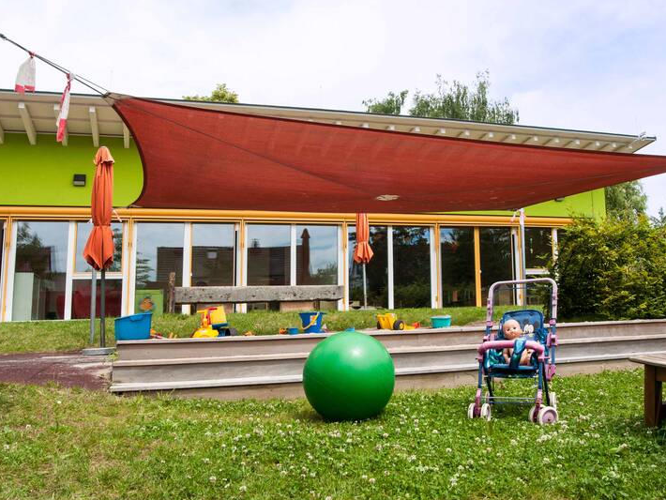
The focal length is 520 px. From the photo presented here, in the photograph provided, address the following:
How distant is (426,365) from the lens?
497cm

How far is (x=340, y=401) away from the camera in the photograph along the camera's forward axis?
11.4 ft

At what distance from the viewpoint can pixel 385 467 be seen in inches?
102

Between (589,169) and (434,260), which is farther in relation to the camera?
(434,260)

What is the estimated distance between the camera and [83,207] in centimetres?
1048

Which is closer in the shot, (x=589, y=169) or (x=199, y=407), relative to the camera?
(x=199, y=407)

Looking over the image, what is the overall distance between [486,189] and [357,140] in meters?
2.50

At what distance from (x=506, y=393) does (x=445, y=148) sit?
2.26 meters

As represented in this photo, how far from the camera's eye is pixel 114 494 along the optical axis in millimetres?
2298

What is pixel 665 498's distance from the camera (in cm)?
223

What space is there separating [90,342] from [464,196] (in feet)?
16.8

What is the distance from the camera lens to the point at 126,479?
7.94 ft

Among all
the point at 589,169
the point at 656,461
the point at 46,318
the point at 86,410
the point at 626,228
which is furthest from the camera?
the point at 46,318

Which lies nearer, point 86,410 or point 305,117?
point 86,410

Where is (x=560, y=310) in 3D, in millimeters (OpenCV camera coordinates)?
(3352, 885, 7713)

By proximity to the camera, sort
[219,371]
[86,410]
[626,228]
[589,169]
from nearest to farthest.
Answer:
[86,410] < [219,371] < [589,169] < [626,228]

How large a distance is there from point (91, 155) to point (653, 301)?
1049 cm

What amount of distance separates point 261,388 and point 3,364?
8.77 ft

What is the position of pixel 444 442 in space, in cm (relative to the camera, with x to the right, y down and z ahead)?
(64, 110, 299)

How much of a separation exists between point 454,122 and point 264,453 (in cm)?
959

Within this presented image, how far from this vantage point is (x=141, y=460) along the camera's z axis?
267 cm

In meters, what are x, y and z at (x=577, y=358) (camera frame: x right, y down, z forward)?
(2.59, 1.15, 5.56)

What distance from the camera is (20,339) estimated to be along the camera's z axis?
21.8ft
